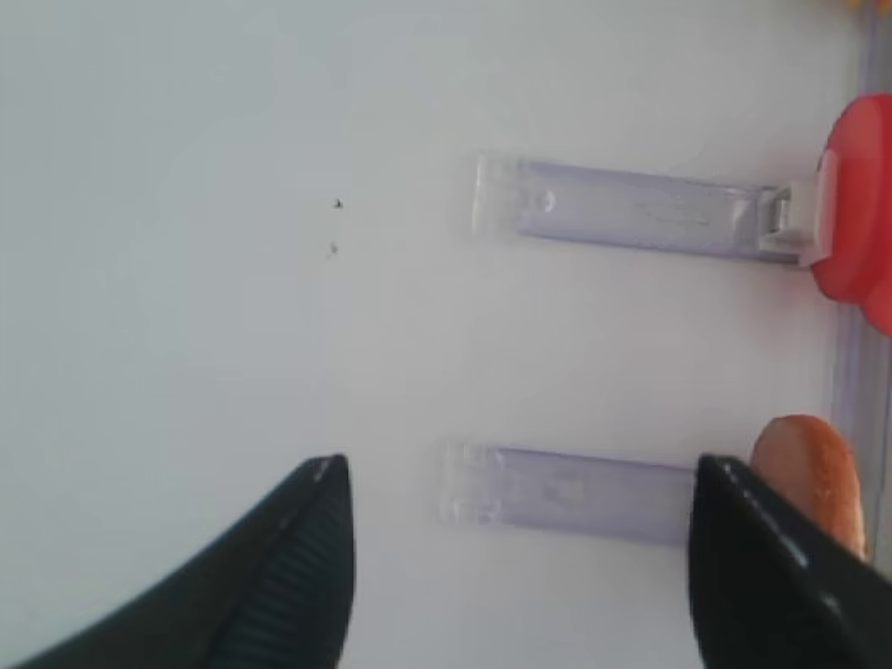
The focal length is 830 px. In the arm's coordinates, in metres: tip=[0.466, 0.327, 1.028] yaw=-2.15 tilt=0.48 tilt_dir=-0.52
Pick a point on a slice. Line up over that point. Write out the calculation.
Slice: pixel (804, 460)
Going straight down, the gripper lands at: (532, 420)
Error right in the picture ≈ 0.094 m
Error up in the picture ≈ -0.012 m
Picture right, in the arm's axes = (cos(yaw), sin(yaw)) = (cos(-2.15), sin(-2.15)) = (-0.547, -0.837)
Picture up, in the arm's axes = (-sin(yaw), cos(yaw)) = (0.837, -0.547)
Move = error right * picture right + error up * picture up = 0.094 * (-0.547, -0.837) + (-0.012) * (0.837, -0.547) = (-0.061, -0.072) m
Goal = tip + move = (0.466, 0.327) + (-0.061, -0.072) = (0.405, 0.255) m
Length of the move = sqrt((-0.061)^2 + (-0.072)^2) = 0.094 m
Lined up already (within 0.02 m)? 0.094 >= 0.02, so no
